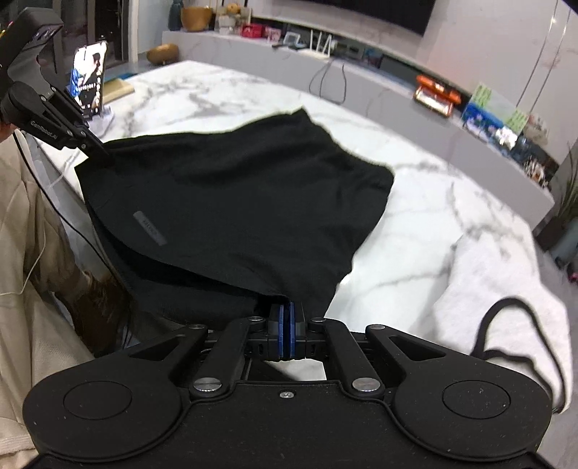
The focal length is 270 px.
Between the spot at pixel [463, 377] and the spot at pixel [286, 65], the one that lies farther from the camera is the spot at pixel [286, 65].
From the lens, the spot at pixel [266, 126] is about 40.0 centimetres away.
The distance between the camera and the spot at pixel [414, 213] comes out to 39.6 centimetres.
Measured point to point, the spot at pixel [266, 126] and the spot at pixel [463, 377] are 41.8 centimetres apart.
Between the spot at pixel [139, 43] and the spot at pixel [99, 122], the one lying at greater depth is the spot at pixel [139, 43].
Going straight from the spot at pixel [181, 120] to the spot at pixel [414, 213] covers 46.0 centimetres.
